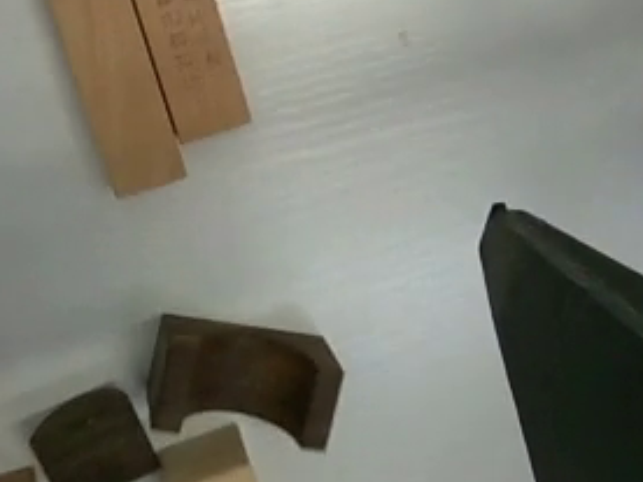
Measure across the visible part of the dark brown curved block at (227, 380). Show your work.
Physical size ≈ 6.1 cm
Opposite edges: (152, 370), (337, 396)
Size in the image = √((337 - 152)² + (396 - 370)²) = 187 px
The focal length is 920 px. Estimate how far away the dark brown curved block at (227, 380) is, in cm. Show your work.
Distance from the camera = focal length · physical size / size in the image = 920 · 6.1 / 187 = 30.0 cm
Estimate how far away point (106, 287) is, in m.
0.309
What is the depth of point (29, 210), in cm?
30.1
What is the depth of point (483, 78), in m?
0.318
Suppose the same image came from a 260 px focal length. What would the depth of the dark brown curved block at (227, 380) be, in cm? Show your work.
Distance from the camera = focal length · physical size / size in the image = 260 · 6.1 / 187 = 8.5 cm
